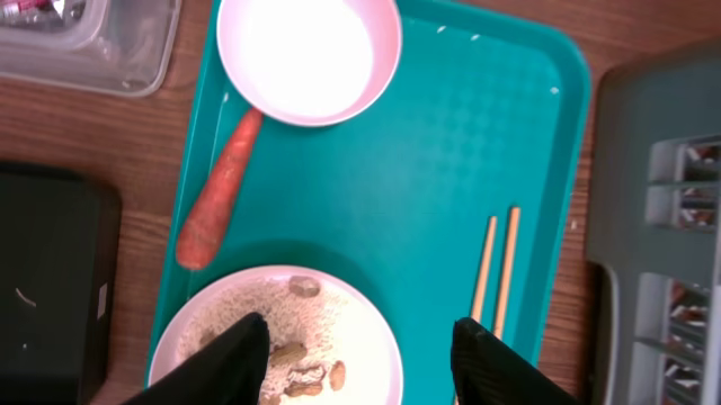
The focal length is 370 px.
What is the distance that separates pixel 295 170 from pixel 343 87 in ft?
0.24

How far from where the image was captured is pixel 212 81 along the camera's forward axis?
26.8cm

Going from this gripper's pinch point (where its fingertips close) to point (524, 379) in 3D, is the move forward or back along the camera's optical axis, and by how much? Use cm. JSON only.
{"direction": "back", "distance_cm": 3.3}

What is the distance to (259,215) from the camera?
0.934ft

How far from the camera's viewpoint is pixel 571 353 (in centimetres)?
32.2

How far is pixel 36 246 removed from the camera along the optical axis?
0.873ft

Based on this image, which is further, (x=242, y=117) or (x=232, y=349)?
(x=242, y=117)

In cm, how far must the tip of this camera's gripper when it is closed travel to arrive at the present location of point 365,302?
18.5

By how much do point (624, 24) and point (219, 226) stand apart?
377 mm

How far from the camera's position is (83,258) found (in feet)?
0.89

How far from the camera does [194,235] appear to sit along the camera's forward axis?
252 mm

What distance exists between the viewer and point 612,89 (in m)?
0.30

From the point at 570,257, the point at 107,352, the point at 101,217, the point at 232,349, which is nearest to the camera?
the point at 232,349

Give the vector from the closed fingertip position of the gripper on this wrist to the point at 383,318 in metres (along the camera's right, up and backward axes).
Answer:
(0.017, -0.053, -0.179)

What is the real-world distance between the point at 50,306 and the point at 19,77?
0.555ft

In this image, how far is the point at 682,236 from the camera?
0.786ft

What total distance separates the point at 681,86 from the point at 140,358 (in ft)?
1.44

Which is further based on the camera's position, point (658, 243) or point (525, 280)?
point (525, 280)

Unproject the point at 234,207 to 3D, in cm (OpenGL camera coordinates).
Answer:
(-9.8, -0.3, -28.2)

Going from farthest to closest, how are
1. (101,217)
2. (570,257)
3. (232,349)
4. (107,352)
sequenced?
(570,257), (107,352), (101,217), (232,349)

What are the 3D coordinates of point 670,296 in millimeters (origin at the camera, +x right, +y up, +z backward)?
(216, -65, -253)

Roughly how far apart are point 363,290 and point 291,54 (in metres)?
0.19

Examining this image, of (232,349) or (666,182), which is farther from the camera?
(666,182)

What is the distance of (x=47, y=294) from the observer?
268mm

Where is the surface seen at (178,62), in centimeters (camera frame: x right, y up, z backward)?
(-13.9, 10.7, -27.5)

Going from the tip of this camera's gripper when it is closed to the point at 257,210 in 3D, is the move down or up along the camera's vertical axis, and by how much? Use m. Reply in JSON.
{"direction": "up", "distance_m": 0.028}

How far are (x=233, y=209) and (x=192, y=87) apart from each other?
0.324ft
